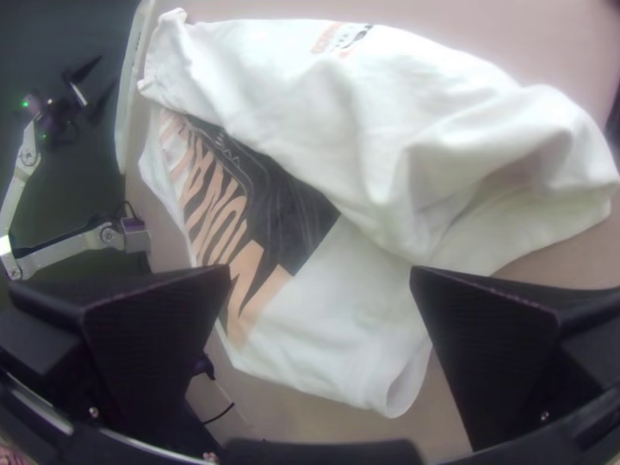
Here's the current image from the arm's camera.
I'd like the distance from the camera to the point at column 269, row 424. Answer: ~372 mm
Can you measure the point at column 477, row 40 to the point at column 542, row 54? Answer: ~39 mm
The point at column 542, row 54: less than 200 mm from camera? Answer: yes
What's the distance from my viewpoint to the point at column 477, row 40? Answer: ~118 mm
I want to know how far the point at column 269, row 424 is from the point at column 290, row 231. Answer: ~323 mm
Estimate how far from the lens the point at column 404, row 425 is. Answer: ~203 mm
